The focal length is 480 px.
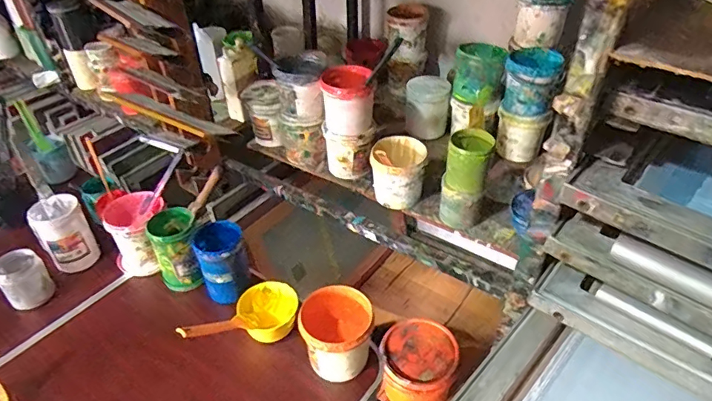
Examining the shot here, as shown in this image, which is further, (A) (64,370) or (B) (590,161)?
(A) (64,370)

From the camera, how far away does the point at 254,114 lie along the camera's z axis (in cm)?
121.5

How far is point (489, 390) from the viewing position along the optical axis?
1.720 feet

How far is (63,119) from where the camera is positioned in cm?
164.6

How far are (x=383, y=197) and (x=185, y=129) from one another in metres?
0.479

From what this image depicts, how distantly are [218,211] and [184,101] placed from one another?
360mm

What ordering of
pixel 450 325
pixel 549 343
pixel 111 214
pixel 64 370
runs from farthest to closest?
pixel 450 325 > pixel 111 214 > pixel 64 370 > pixel 549 343

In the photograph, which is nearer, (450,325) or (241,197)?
(241,197)

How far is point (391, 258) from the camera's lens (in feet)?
5.878

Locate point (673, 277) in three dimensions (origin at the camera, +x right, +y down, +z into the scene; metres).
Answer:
(0.295, 0.071, 0.445)

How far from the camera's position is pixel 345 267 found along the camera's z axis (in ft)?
5.555

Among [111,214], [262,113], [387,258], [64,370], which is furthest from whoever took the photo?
[387,258]

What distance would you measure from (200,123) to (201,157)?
10.0 cm

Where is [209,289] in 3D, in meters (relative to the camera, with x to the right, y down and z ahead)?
(-0.298, 0.180, 0.975)

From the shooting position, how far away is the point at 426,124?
4.153 ft

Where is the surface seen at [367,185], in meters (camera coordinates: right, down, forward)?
(0.028, -0.037, 1.177)

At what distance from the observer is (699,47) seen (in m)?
0.412

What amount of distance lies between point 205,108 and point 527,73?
0.737 meters

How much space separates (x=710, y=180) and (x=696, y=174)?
14mm

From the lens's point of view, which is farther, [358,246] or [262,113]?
[358,246]

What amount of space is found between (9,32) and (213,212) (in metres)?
1.001

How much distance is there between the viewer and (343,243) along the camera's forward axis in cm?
162.1

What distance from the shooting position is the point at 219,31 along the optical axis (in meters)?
1.389
